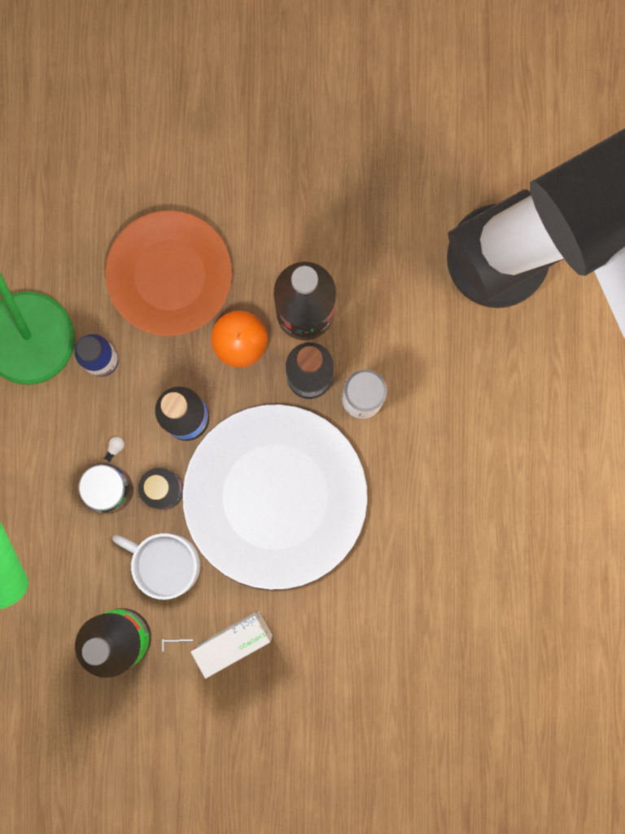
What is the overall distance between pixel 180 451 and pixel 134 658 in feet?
1.051

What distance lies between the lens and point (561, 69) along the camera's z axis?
7.893ft

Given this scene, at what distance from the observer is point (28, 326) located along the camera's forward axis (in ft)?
7.751

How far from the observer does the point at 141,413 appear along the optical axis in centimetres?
237.3

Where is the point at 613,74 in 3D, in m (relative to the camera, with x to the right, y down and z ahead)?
(0.400, -0.455, 2.406)

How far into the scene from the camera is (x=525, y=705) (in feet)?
7.707

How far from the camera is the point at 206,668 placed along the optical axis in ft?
7.173

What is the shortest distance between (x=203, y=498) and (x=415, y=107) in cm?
58.7

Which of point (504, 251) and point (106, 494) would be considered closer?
point (504, 251)

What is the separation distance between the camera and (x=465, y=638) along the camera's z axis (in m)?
2.355

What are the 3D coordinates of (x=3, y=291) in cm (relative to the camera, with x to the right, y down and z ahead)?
(-37.2, -15.1, 217.8)

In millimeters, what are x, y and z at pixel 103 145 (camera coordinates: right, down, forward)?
(-276, -359, 2397)

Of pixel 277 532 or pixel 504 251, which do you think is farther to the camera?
pixel 277 532

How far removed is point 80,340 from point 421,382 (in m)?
0.452

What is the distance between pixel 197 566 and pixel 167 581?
0.072m

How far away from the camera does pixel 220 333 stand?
232.0 cm

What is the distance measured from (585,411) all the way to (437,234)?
30.4cm

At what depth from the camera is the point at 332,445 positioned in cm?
235.5

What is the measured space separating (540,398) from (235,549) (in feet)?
1.462

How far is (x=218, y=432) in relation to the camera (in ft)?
7.715
